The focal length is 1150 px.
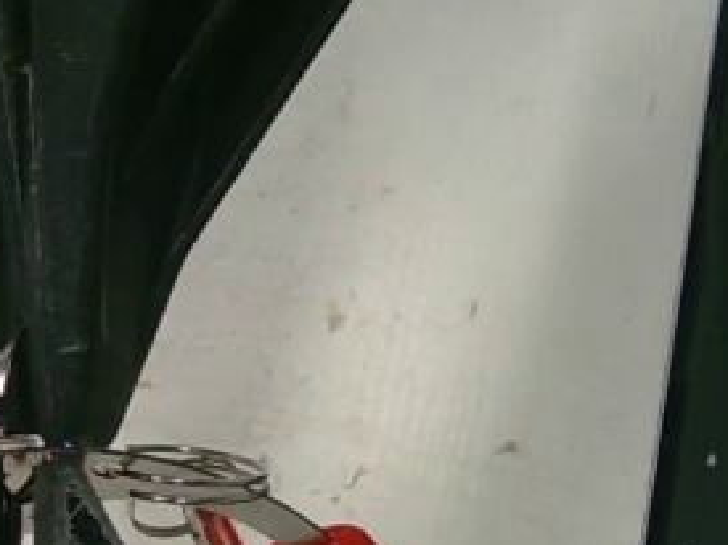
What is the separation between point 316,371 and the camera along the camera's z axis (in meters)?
0.371

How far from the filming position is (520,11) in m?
0.455

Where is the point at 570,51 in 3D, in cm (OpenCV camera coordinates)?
(6.9, -7.7, 44.0)

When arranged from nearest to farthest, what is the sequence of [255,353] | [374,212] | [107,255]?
[107,255] < [255,353] < [374,212]

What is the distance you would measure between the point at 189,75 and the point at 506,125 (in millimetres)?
301

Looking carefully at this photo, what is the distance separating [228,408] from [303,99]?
13.5 centimetres

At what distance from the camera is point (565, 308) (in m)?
0.375

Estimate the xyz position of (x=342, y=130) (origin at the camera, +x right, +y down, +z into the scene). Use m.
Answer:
(-0.009, -0.051, 0.431)

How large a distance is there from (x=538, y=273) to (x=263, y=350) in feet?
0.290

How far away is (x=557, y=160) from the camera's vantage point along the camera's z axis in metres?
0.410

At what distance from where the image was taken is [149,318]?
0.137m

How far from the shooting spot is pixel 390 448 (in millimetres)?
351

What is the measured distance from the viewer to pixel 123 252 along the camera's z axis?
5.04 inches

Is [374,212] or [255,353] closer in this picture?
[255,353]

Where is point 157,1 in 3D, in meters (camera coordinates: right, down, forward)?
(-0.021, -0.028, 0.117)

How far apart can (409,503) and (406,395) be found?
36 mm

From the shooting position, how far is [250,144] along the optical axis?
0.152m

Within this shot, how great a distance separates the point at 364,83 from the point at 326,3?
0.291 meters

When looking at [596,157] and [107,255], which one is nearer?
[107,255]

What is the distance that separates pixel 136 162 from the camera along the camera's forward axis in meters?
0.124

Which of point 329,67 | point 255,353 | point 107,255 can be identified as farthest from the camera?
point 329,67

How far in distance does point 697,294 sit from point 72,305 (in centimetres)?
27.8
